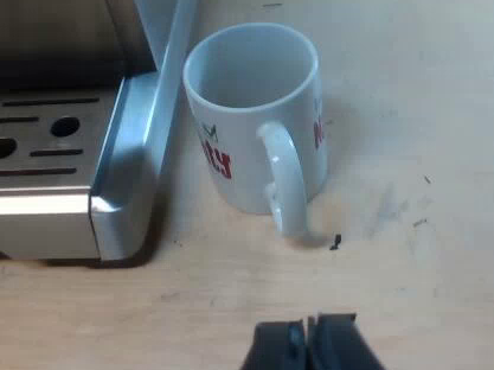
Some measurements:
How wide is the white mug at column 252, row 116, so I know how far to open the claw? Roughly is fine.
8 centimetres.
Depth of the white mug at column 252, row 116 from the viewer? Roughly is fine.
41 centimetres.
